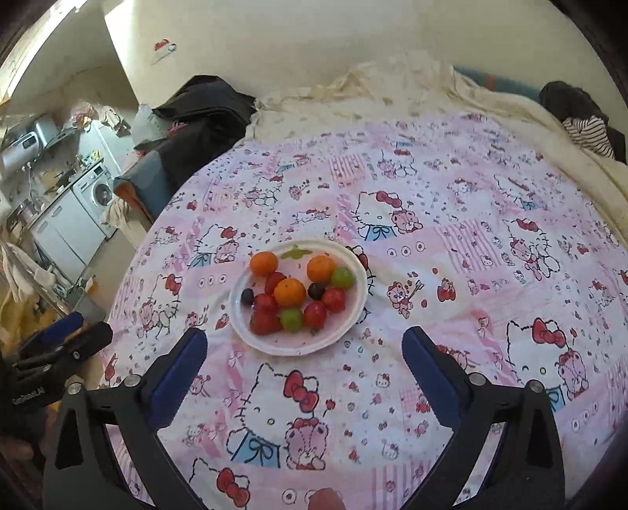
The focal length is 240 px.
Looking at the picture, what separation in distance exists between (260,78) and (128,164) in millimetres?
1001

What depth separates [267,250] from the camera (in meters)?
0.399

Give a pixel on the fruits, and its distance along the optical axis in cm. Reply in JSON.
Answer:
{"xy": [291, 292], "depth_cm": 32.4}

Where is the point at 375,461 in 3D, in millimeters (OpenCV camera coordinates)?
(66, 187, 160)

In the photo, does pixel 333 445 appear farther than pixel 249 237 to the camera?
No

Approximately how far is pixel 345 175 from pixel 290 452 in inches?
20.62

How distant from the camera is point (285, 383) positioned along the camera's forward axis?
0.264 meters

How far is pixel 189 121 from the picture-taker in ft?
3.214

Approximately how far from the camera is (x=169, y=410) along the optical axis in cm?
6.7

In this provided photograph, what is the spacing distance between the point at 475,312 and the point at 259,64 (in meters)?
1.664

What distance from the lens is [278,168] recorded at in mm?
640

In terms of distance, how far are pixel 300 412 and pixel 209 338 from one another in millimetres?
170

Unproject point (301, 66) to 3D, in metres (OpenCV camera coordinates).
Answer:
(-0.019, -1.229, 1.162)

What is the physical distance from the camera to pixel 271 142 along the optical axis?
0.875m

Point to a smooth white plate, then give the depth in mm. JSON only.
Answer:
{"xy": [345, 326], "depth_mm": 281}

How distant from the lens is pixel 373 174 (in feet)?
1.619

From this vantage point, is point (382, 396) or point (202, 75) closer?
point (382, 396)

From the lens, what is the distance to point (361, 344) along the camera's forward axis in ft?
0.893

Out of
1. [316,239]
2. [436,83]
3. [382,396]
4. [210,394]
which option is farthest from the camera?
[436,83]

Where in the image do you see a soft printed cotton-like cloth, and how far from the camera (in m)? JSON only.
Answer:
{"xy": [432, 275], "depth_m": 0.291}
